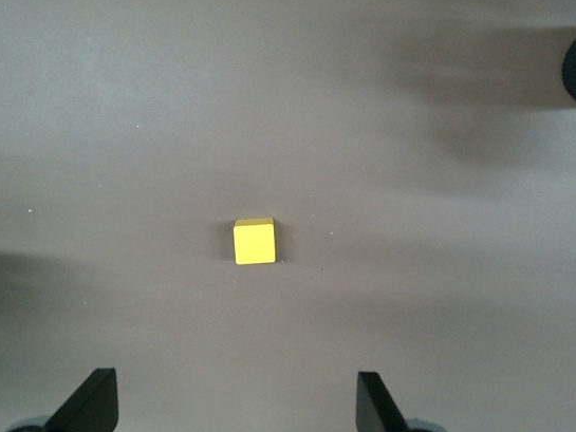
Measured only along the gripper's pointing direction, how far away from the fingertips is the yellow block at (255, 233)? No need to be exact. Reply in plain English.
Along the tool axis, the yellow block at (255, 233) sits beyond the tool tip by 35 cm.

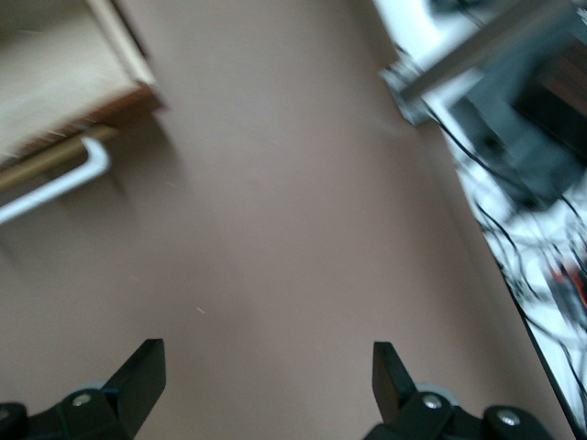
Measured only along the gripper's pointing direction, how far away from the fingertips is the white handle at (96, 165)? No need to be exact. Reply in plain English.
Along the tool axis, the white handle at (96, 165) sits beyond the tool tip by 20 cm.

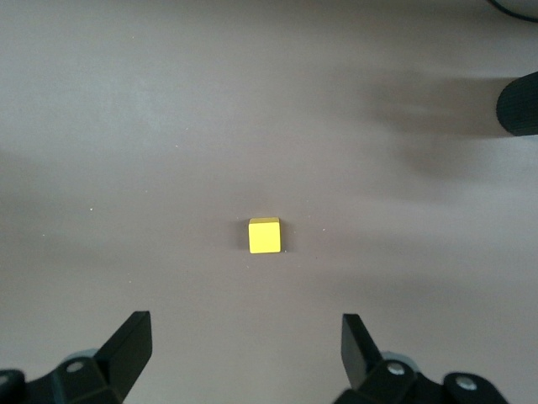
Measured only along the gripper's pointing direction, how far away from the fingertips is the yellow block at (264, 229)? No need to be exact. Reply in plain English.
Along the tool axis, the yellow block at (264, 229) sits beyond the tool tip by 36 cm.

